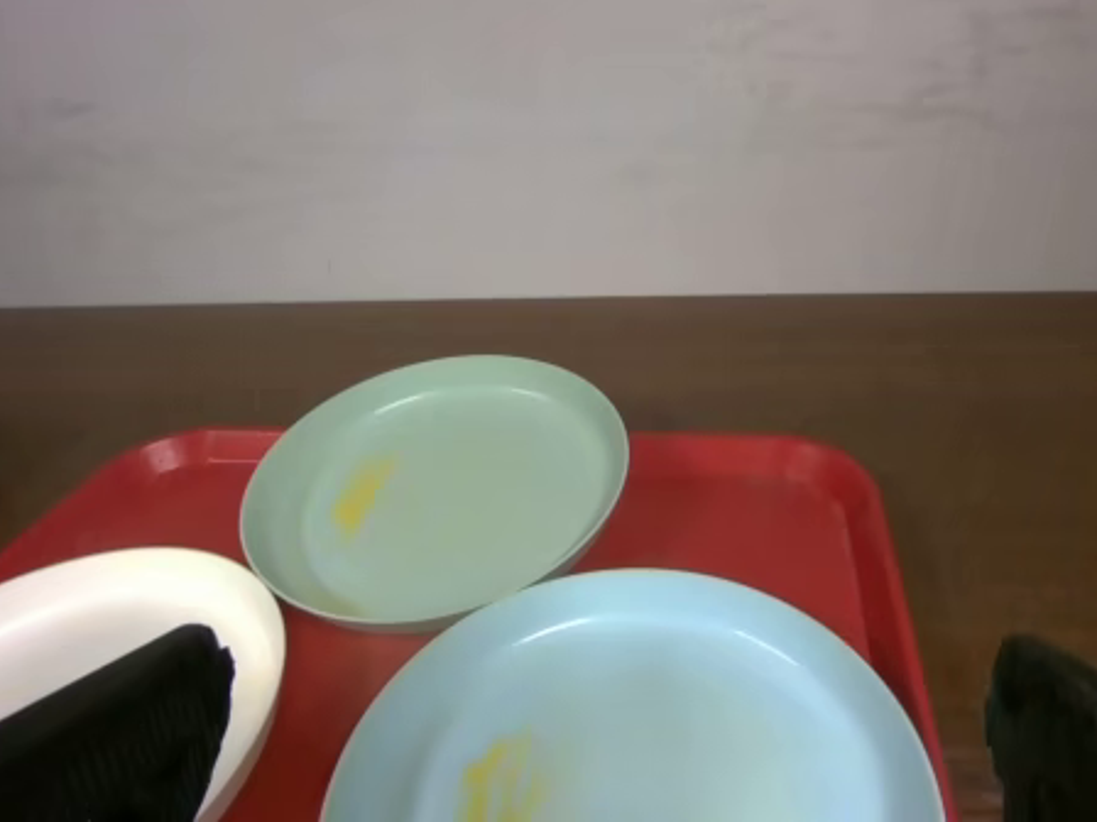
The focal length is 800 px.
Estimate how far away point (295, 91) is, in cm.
58.9
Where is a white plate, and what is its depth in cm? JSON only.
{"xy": [25, 651], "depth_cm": 33.3}
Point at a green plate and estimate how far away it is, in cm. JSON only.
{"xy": [439, 480], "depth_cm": 40.9}
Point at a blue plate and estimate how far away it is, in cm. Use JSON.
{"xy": [635, 691], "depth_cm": 29.1}
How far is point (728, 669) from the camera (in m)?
0.294
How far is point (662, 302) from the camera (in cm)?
61.4
